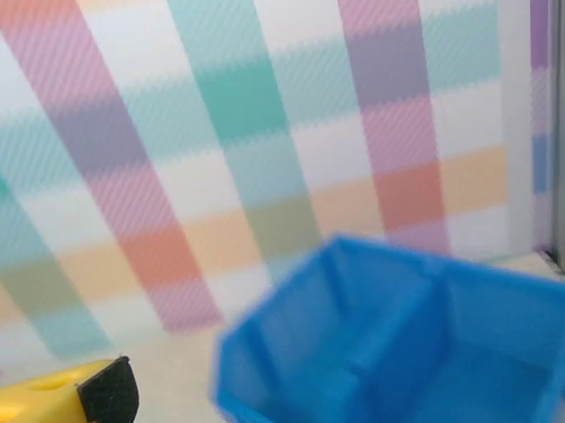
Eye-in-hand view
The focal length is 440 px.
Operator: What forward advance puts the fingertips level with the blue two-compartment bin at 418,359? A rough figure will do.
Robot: The blue two-compartment bin at 418,359 is 27 cm ahead.
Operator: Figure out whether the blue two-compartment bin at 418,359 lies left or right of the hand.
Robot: From what I can see, right.
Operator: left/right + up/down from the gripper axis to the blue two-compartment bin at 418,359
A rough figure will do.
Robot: It's 7 cm to the right and 26 cm down in the gripper's frame.
